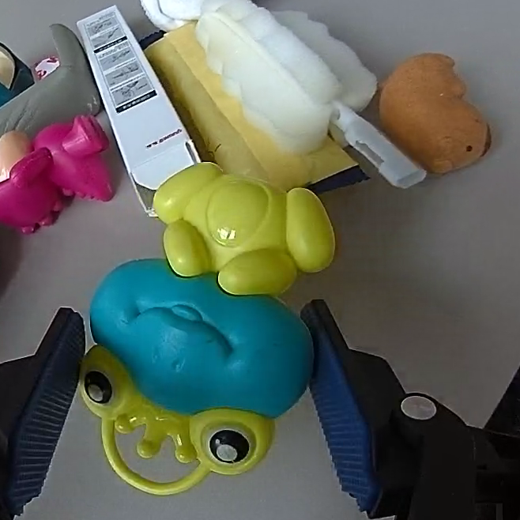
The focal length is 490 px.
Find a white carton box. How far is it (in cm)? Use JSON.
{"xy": [153, 143], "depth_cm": 18.3}
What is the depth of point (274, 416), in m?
0.097
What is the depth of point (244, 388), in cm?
9.4
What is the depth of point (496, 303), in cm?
13.0
